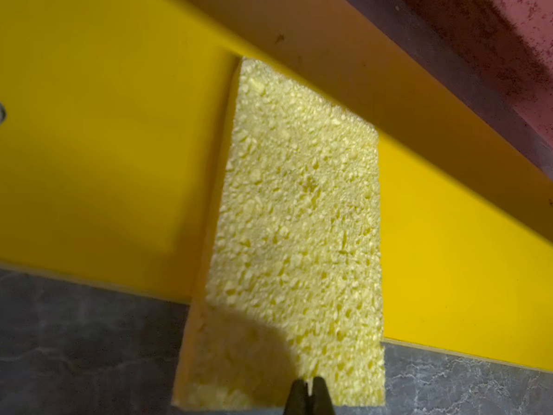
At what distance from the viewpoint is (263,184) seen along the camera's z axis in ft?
0.390

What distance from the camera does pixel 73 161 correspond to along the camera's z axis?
0.104 metres

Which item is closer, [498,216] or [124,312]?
[124,312]

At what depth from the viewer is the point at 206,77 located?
135mm

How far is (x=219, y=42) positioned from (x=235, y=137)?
0.167ft

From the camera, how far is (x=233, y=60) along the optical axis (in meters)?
0.145

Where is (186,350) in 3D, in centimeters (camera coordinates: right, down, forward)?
(-2.6, 4.0, 9.5)

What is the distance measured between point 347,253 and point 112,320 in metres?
0.086

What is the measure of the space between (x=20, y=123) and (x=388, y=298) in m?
0.155

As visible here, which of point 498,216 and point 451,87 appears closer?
point 498,216

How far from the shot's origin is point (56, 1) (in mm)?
116

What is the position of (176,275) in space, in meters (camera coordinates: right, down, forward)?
(-0.033, 0.021, 0.108)

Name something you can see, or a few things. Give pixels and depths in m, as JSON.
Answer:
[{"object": "shelved yellow sponge", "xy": [295, 239], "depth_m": 0.117}]

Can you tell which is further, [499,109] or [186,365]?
[499,109]

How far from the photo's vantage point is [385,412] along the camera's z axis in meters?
0.146

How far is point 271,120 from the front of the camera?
12.9 centimetres

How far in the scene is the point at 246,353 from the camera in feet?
0.321

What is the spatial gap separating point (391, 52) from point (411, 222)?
0.123 meters
